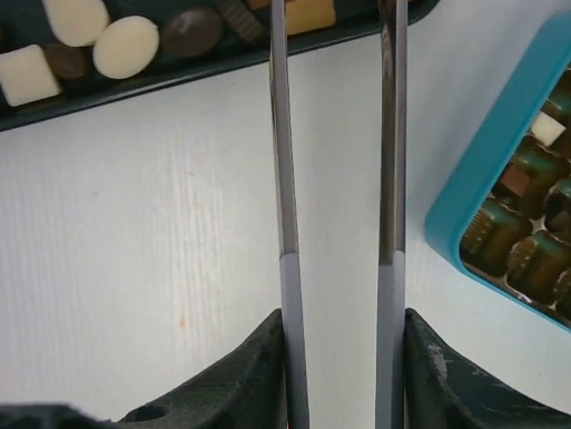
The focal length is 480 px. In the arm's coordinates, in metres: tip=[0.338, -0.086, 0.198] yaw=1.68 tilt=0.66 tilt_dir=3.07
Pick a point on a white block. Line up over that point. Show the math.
White block: at (20, 67)
Spot straight below the gripper: (309, 222)
Error right in the picture ≈ -0.159 m
Error up in the picture ≈ 0.095 m
Picture right, in the arm's axes = (cos(yaw), sin(yaw)) = (cos(1.68), sin(1.68)) = (-0.109, 0.994)
Picture up, in the arm's axes = (-sin(yaw), cos(yaw)) = (-0.994, -0.109)
Move = error right * picture right + error up * picture up = -0.159 * (-0.109, 0.994) + 0.095 * (-0.994, -0.109) = (-0.077, -0.168) m
Goal = tip + move = (0.338, -0.086) + (-0.077, -0.168) = (0.261, -0.254) m
Distance to move = sqrt((-0.077)^2 + (-0.168)^2) = 0.185 m
Already lined up (within 0.02 m)? 0.185 >= 0.02, so no
